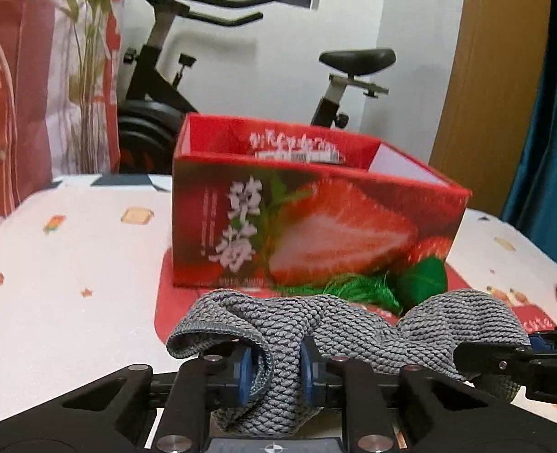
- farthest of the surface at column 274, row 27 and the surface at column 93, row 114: the surface at column 274, row 27
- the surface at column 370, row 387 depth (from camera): 8.0 cm
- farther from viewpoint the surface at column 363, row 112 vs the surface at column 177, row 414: the surface at column 363, row 112
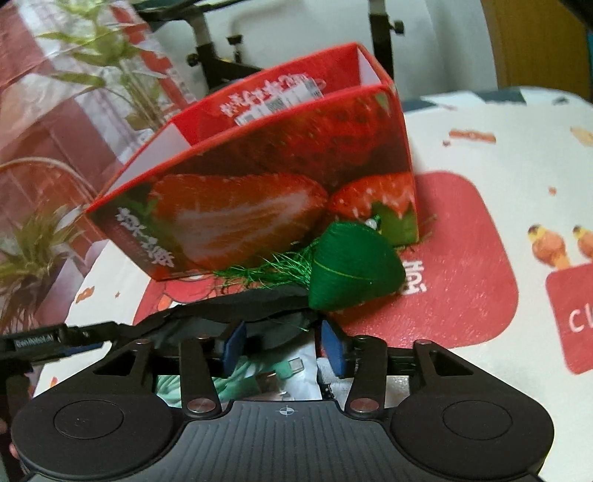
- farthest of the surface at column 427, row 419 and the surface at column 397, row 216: the surface at column 397, row 216
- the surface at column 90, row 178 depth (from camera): 47.7 cm
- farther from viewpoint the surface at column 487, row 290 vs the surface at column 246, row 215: the surface at column 246, row 215
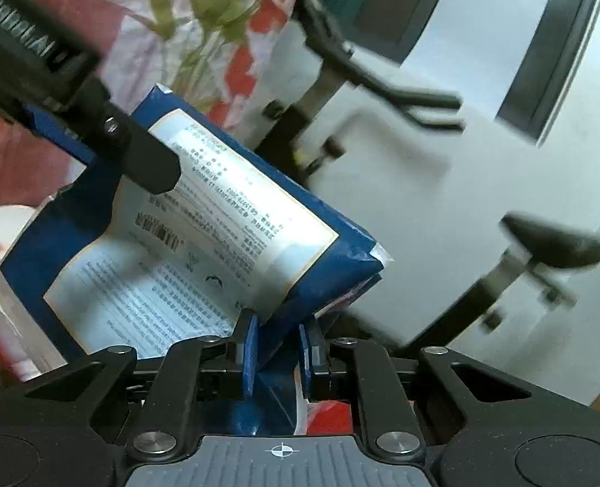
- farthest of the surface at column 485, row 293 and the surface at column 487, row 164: the surface at column 487, row 164
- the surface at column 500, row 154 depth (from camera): 103.4 cm
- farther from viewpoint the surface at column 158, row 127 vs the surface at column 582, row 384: the surface at column 582, row 384
